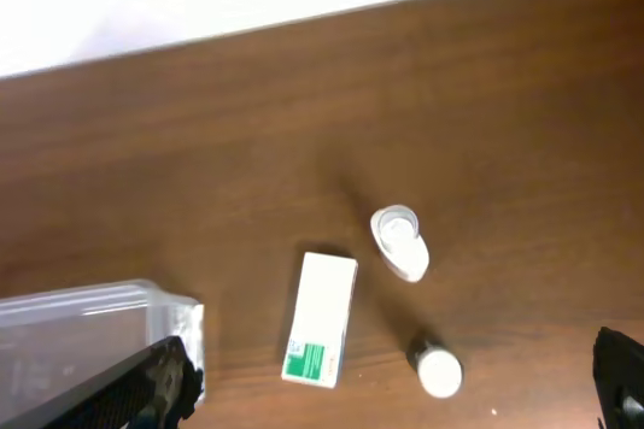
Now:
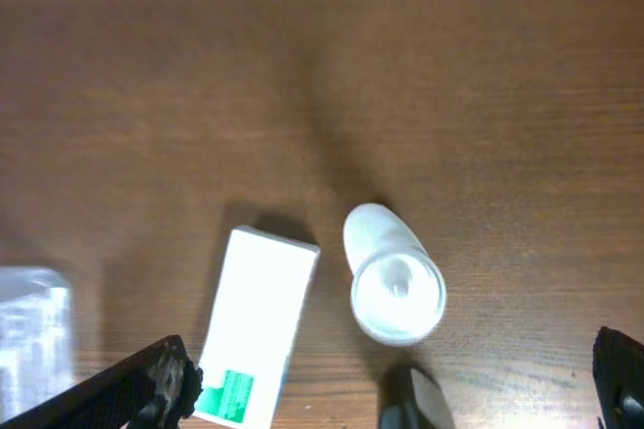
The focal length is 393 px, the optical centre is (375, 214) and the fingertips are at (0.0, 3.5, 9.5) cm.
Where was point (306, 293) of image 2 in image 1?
[352, 289]
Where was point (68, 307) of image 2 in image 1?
[202, 319]
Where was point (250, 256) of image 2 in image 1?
[316, 269]
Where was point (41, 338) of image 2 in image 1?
[189, 340]
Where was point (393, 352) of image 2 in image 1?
[414, 329]
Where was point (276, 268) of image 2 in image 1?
[332, 273]
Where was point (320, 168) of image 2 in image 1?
[353, 213]
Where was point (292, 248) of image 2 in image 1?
[341, 260]
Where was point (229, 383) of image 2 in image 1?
[308, 353]
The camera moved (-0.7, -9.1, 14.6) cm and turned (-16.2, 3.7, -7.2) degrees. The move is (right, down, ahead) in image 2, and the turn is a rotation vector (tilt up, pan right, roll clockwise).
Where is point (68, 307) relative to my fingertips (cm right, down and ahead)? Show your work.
Match in image 1: (202, 319)
Lens distortion: small
Without the rotation = (202, 319) rotated by (16.2, -3.7, 7.2) degrees = (171, 183)
Shift in y = 183 - 307 = -124 px
Pixels from centre = 183 - 214 = -31 px
Depth = (focal length * move down - pixels from centre * move ahead) / shift = (393 * (-9.1) - (-31) * 14.6) / (-124) = (-3576.3 - (-452.6)) / (-124) = -3123.7 / (-124) = 25.2 cm
Right of the camera: about -20.0 cm
Down from the camera: about 6.1 cm
Offset = (right, down, depth) - fingertips = (-20.0, 6.1, 25.2) - (0.0, 3.5, 9.5) = (-20.0, 2.6, 15.7) cm
If I closed now, would that point be between the fingertips? no
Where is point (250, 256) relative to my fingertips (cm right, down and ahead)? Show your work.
Match in image 1: (316, 269)
Lens distortion: small
Without the rotation = (316, 269) rotated by (16.2, -3.7, 7.2) degrees = (290, 148)
Shift in y = 148 - 256 = -108 px
Pixels from centre = 148 - 214 = -66 px
Depth = (focal length * move down - pixels from centre * move ahead) / shift = (393 * (-9.1) - (-66) * 14.6) / (-108) = (-3576.3 - (-963.6)) / (-108) = -2612.7 / (-108) = 24.2 cm
Right of the camera = (x - centre x) * depth / focal length = (250 - 375) * 24.2 / 393 = -7.7 cm
Down from the camera = (y - centre y) * depth / focal length = (256 - 214) * 24.2 / 393 = 2.6 cm
Offset = (right, down, depth) - fingertips = (-7.7, 2.6, 24.2) - (0.0, 3.5, 9.5) = (-7.7, -0.9, 14.7) cm
If I closed now, would that point be between the fingertips? no
